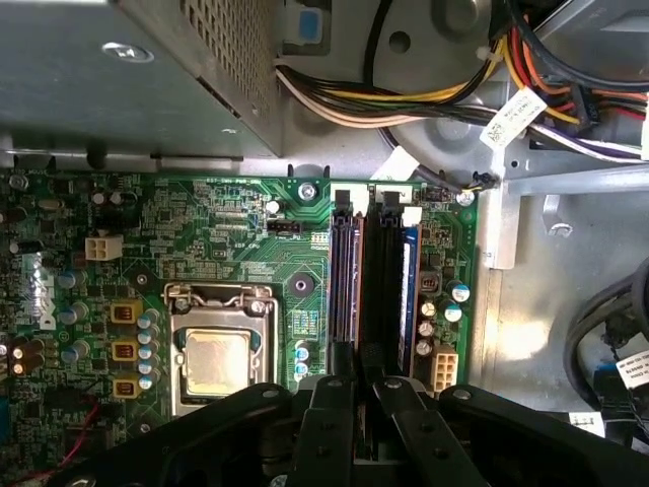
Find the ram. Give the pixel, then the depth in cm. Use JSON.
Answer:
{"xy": [408, 293], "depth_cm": 16.3}

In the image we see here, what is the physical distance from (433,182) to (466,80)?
0.168 feet

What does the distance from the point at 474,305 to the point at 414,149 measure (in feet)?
0.27

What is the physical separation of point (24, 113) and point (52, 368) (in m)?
0.14

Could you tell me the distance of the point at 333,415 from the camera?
96 mm

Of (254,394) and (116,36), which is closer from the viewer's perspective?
(116,36)

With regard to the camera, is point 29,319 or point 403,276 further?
point 29,319

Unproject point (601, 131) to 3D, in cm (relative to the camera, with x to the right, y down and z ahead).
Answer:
(12.5, -5.2, 17.9)

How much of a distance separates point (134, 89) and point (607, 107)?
0.636 feet

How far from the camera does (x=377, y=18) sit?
0.18 m

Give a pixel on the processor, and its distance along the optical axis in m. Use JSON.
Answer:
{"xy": [216, 363], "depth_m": 0.187}

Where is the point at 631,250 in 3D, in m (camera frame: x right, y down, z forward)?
(0.157, 0.001, 0.203)

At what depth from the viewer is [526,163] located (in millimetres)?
186

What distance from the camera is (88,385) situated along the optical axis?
19.4 cm

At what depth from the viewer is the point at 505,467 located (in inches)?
3.76

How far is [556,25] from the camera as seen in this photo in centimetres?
12.6

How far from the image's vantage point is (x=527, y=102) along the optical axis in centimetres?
15.2

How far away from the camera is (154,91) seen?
0.07 meters

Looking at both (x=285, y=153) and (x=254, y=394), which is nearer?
(x=254, y=394)
